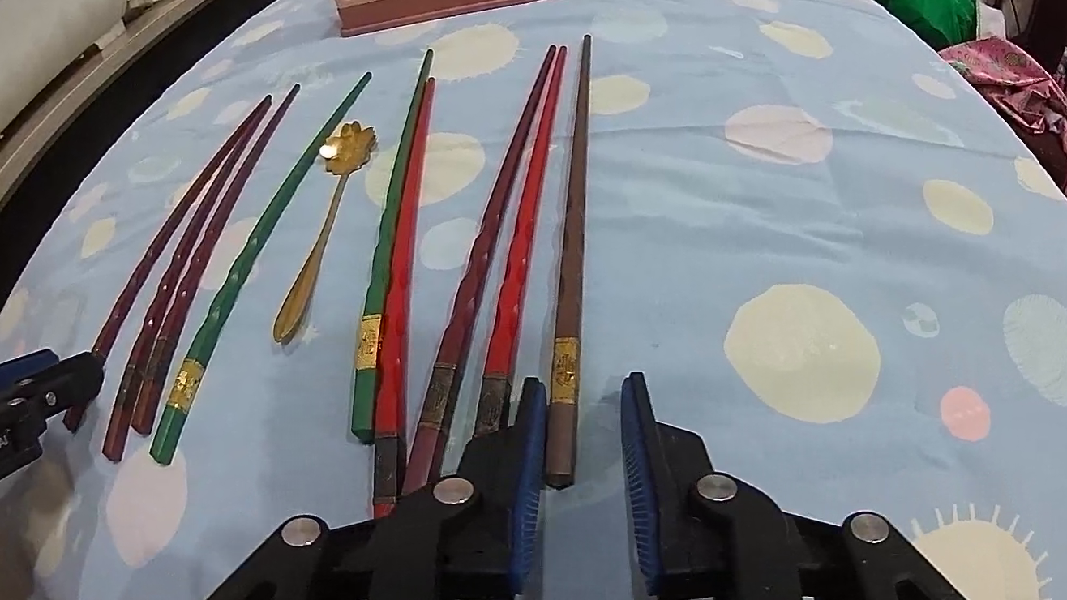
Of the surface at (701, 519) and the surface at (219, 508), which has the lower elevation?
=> surface at (219, 508)
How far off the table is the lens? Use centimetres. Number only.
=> 12.1
